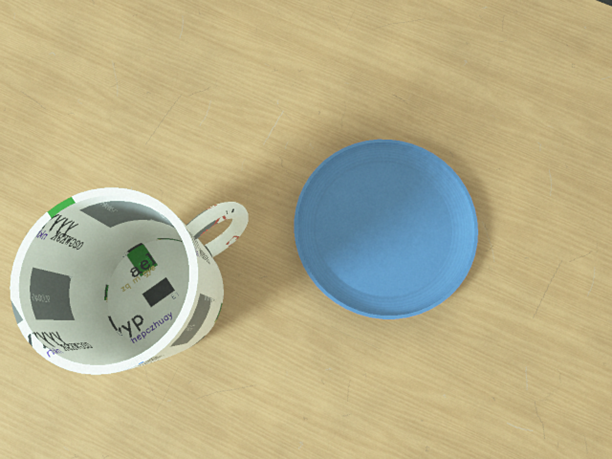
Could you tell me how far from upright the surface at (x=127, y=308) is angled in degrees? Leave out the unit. 90
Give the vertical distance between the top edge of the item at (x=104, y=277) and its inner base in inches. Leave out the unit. 4.1
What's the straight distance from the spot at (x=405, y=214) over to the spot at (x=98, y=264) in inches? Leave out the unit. 8.7
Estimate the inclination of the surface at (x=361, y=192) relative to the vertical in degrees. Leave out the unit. 90
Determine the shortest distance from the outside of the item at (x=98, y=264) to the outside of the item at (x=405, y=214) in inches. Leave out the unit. 1.6
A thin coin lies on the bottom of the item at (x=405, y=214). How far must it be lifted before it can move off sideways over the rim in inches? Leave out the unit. 0.3
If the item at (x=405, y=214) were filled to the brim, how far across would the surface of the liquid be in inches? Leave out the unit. 5.1
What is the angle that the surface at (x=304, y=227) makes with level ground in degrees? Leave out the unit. 24
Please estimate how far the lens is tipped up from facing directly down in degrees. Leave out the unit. 12
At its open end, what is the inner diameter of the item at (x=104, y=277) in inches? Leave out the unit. 3.4
